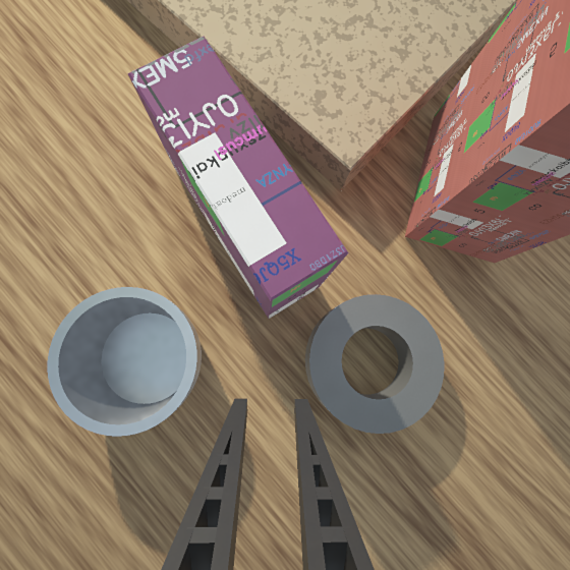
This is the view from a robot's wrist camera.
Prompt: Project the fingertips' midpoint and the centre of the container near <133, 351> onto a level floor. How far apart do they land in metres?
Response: 0.06

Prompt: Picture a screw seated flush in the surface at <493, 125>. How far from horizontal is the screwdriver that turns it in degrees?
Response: 0

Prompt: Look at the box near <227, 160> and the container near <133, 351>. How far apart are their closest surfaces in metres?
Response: 0.03

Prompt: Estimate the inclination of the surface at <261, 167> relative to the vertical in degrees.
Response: 90

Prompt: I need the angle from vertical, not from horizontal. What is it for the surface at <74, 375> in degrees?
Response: 5

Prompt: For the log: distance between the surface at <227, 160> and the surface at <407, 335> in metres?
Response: 0.11

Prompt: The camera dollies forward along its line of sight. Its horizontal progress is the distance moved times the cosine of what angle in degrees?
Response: 80

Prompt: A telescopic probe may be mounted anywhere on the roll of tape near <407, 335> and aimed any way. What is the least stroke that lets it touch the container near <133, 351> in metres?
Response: 0.05

